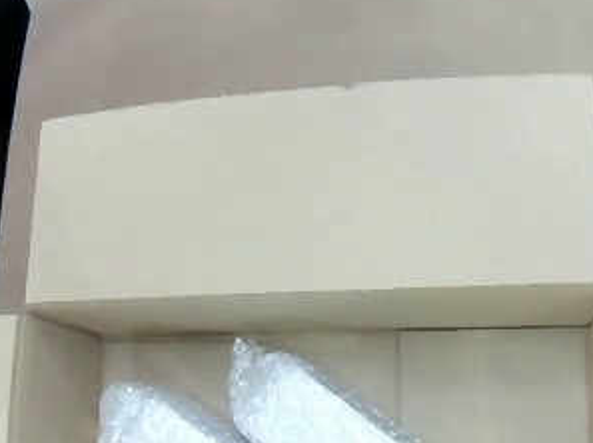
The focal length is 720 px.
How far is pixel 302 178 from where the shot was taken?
40.3 cm

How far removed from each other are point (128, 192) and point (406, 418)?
22.4cm

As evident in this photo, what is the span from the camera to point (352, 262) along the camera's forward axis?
38.4 cm

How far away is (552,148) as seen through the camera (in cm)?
37.8

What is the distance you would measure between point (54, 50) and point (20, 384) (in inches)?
12.85

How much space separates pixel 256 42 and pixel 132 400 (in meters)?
0.300

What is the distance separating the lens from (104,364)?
0.502 meters

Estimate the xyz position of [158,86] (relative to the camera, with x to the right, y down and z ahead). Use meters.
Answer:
(-0.111, -0.111, 0.575)

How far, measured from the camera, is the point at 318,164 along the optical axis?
0.403 meters

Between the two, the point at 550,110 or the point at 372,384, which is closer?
the point at 550,110

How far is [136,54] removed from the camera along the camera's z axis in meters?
0.591

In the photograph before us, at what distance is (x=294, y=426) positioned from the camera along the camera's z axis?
15.46 inches

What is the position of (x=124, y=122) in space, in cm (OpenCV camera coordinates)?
(-10.5, -6.3, 43.7)

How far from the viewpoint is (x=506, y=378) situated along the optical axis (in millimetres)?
442

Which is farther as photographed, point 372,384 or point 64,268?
point 372,384

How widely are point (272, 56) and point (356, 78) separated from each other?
70 millimetres

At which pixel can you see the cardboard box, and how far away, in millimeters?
[318,194], 398 millimeters

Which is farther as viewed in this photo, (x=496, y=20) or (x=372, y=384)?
(x=496, y=20)
